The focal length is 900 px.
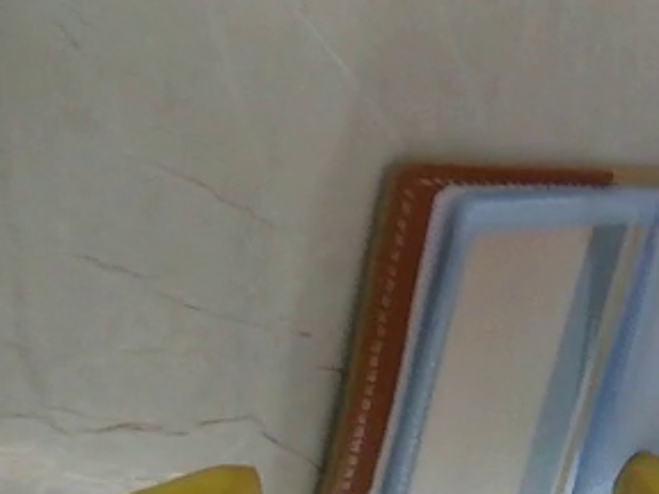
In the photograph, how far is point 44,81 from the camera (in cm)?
12.3

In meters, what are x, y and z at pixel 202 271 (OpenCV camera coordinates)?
(-0.020, 0.004, 0.148)

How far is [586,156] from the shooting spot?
187 mm

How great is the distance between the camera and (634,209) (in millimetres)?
190

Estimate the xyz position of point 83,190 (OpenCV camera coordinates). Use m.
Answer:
(-0.035, -0.008, 0.132)

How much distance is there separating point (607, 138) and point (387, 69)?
0.063 meters

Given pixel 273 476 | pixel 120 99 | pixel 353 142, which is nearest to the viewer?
pixel 120 99

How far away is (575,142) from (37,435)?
0.114 m

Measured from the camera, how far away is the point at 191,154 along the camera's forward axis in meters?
0.139

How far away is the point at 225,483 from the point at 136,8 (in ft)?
0.226

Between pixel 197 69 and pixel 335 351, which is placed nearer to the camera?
pixel 197 69

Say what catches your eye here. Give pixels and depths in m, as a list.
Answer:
- card holder (490, 403): 0.188 m

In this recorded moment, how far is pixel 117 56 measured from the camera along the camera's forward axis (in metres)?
0.127

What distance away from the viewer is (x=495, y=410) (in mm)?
190

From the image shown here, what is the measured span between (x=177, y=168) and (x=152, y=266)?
0.053ft

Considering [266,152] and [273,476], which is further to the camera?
[273,476]

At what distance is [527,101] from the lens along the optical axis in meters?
0.171

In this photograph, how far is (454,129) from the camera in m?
0.164
